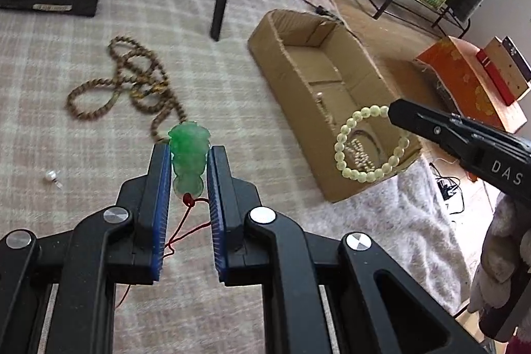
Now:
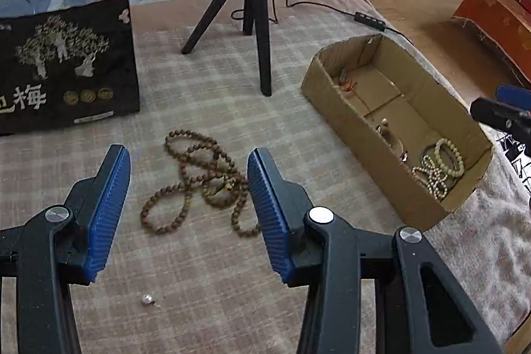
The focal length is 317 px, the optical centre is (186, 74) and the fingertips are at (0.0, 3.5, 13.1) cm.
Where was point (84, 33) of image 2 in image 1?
out of view
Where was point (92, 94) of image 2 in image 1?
out of view
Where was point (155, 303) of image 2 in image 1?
[56, 182]
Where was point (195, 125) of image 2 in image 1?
[142, 39]
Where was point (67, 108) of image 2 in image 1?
out of view
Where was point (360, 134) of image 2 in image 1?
[293, 91]
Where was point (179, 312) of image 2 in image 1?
[78, 197]
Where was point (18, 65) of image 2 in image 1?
out of view
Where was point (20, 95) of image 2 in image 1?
out of view
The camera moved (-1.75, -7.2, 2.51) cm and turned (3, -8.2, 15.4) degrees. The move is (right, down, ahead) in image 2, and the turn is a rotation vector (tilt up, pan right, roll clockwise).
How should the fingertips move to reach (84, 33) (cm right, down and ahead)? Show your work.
In image 1: out of view, so can't triangulate
Depth ≈ 29.7 cm
Right of the camera ≈ -10.0 cm
Down from the camera ≈ -4.0 cm
From the fingertips = (right, down, depth) − fingertips = (-10.0, -4.0, 29.7) − (0.0, 3.5, 13.1) = (-10.0, -7.5, 16.6) cm
Between the fingers? no
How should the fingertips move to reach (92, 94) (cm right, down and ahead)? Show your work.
In image 1: out of view, so can't triangulate
Depth ≈ 32.8 cm
Right of the camera ≈ -10.1 cm
Down from the camera ≈ 2.2 cm
From the fingertips = (right, down, depth) − fingertips = (-10.1, 2.2, 32.8) − (0.0, 3.5, 13.1) = (-10.1, -1.3, 19.7) cm
Between the fingers? no
